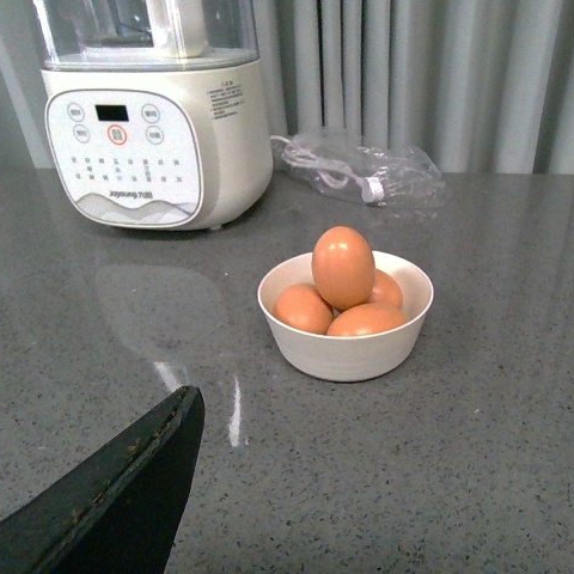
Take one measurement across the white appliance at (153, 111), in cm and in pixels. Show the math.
Real size ≈ 21.2 cm
Edges: (47, 122), (263, 100)
Size in the image = √((263 - 47)² + (122 - 100)²) = 217 px
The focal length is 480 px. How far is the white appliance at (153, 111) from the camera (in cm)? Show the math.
Distance from the camera = focal length × real size / size in the image = 480 × 21.2 / 217 = 46.9 cm
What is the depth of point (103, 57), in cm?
43.9
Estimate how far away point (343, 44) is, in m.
0.633
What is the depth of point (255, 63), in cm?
51.0
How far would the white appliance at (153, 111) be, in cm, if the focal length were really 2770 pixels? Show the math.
Distance from the camera = focal length × real size / size in the image = 2770 × 21.2 / 217 = 270.6 cm
